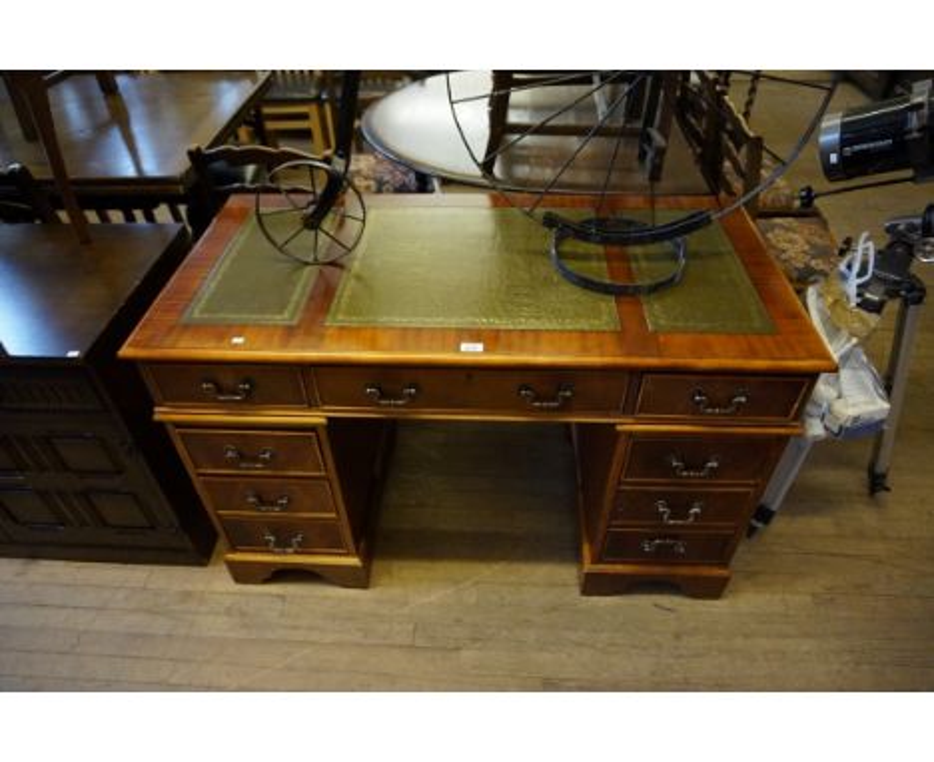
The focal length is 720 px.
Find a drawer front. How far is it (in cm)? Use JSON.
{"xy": [471, 391], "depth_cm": 132.8}
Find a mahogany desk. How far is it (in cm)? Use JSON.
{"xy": [362, 380], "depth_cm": 131.4}
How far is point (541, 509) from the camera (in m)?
1.96
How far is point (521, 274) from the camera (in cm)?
141.5
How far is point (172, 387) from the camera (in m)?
1.35
